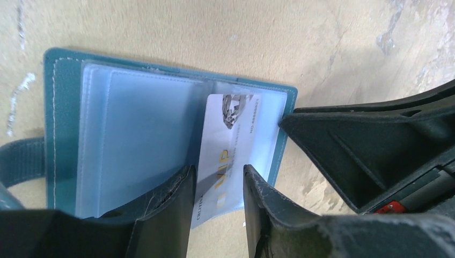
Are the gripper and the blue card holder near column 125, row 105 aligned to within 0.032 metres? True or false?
false

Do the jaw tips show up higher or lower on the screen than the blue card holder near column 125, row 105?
In the camera image, the jaw tips appear lower than the blue card holder near column 125, row 105.

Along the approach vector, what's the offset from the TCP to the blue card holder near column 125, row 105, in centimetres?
About 0.9 centimetres, forward only.

